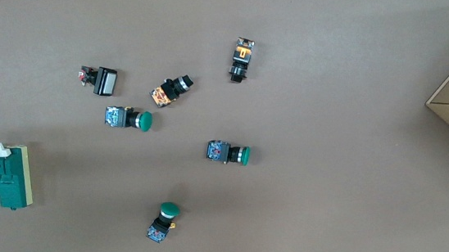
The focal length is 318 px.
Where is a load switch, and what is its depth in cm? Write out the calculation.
Pixel: (16, 178)
Endpoints: (16, 145), (16, 209)
Size in the image = 209 - 145 = 64 px
True size ~ 12.5 cm
Distance from the camera = focal length * true size / size in the image = 318 * 12.5 / 64 = 62.1 cm
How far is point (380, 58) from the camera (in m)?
0.590
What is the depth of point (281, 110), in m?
0.610
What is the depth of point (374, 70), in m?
0.595
